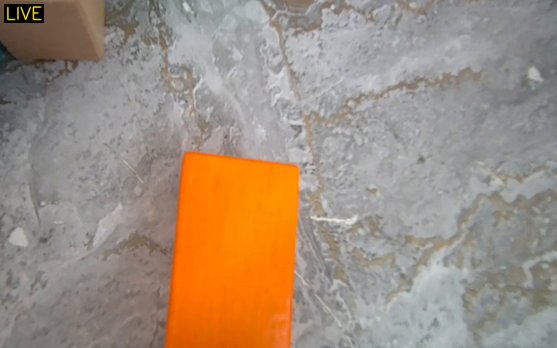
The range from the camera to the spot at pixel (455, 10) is 15 cm.
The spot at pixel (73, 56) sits 9 cm from the camera.
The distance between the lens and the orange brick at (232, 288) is 8 cm.
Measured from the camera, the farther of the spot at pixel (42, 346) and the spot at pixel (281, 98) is the spot at pixel (281, 98).
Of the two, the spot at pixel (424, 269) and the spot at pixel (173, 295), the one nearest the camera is the spot at pixel (173, 295).
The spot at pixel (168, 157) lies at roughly 10 cm from the camera.
